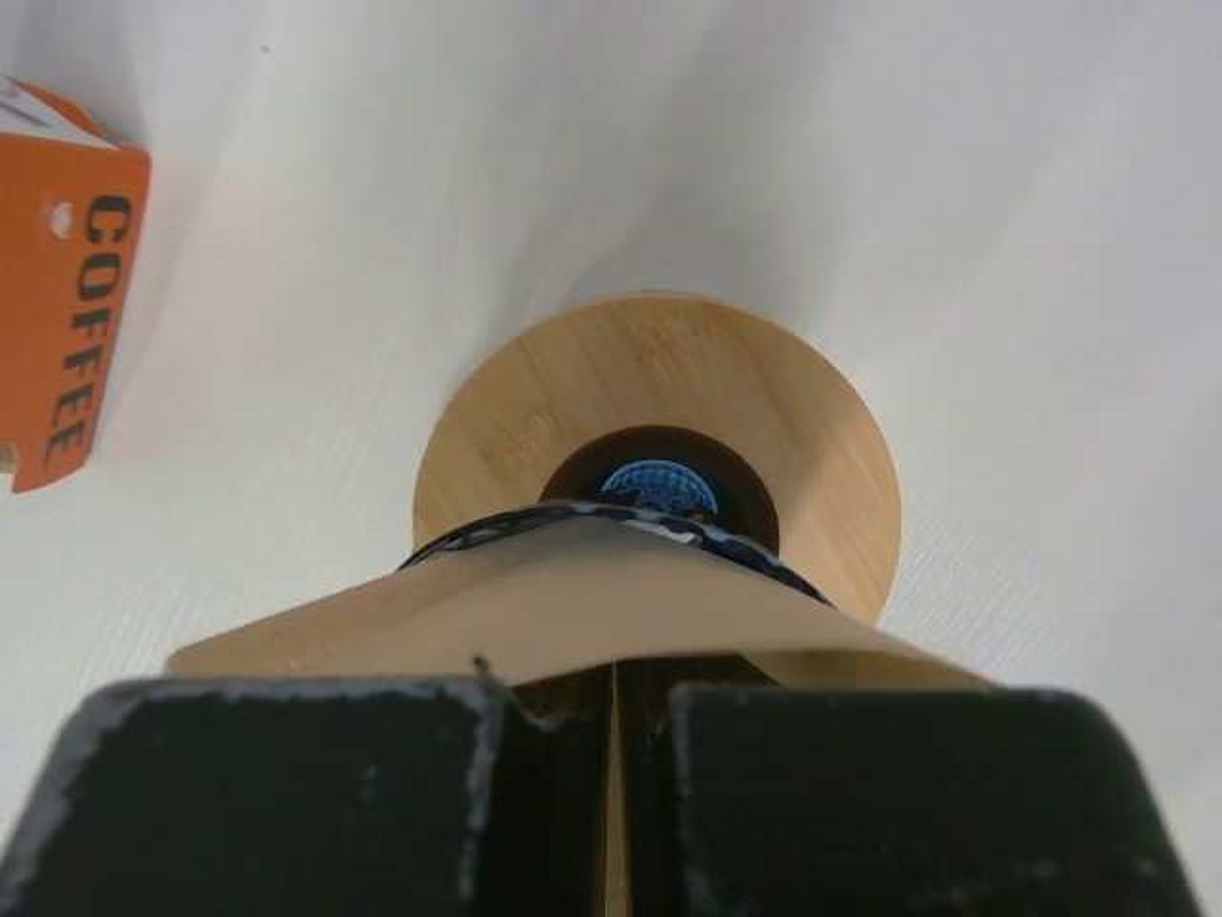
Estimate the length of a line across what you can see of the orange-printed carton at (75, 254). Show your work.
Actual size ≈ 13.2 cm
Edge pixels: (75, 106), (75, 469)
Size in the image = 469 − 106 = 363 px
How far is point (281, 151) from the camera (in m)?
0.264
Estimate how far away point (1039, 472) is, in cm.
29.2
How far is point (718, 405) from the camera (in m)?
0.178
